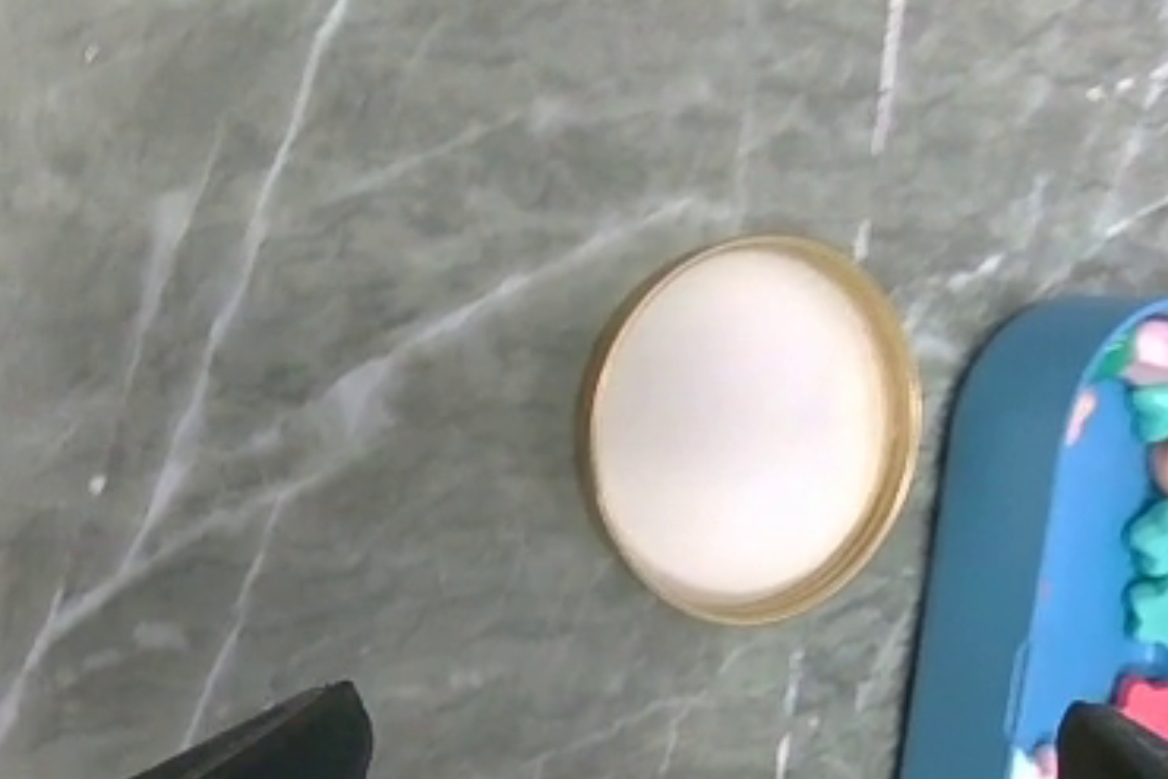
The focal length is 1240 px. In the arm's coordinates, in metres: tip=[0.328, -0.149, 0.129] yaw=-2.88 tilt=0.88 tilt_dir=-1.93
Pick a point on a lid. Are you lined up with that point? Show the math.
Lid: at (752, 380)
Spot straight below the gripper: (385, 564)
Error right in the image ≈ 0.084 m
Error up in the image ≈ 0.035 m
Image right, in the arm's axes = (cos(yaw), sin(yaw)) = (cos(-2.88), sin(-2.88)) = (-0.966, -0.259)
Image up, in the arm's axes = (-sin(yaw), cos(yaw)) = (0.259, -0.966)
Move = error right × image right + error up × image up = 0.084 × (-0.966, -0.259) + 0.035 × (0.259, -0.966) = (-0.072, -0.056) m
Target = tip + move = (0.328, -0.149) + (-0.072, -0.056) = (0.256, -0.205) m
Length of the move = √((-0.072)² + (-0.056)²) = 0.091 m
Lined up (within 0.02 m)? 0.091 ≥ 0.02, so no
